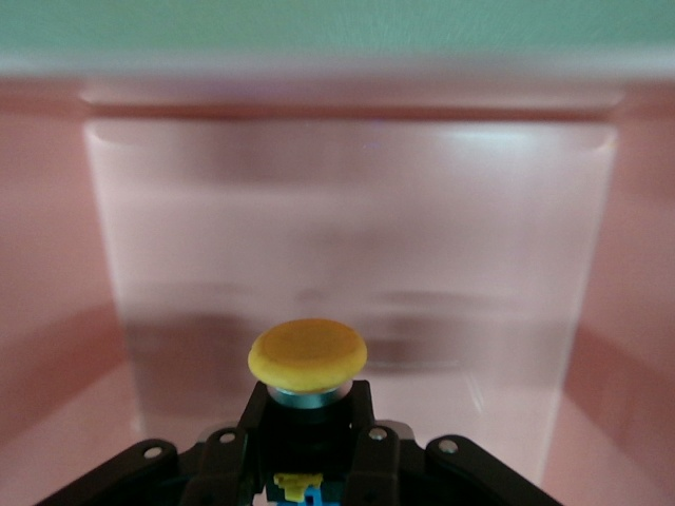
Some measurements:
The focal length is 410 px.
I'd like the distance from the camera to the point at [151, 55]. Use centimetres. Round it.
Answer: That's 16 centimetres.
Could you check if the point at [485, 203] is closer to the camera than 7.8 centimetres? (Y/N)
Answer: N.
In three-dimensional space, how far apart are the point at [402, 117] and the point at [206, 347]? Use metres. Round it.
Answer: That's roughly 0.14 metres.
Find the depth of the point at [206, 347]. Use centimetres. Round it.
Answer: Close to 20 centimetres.
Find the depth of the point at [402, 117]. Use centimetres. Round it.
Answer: Its depth is about 16 centimetres.
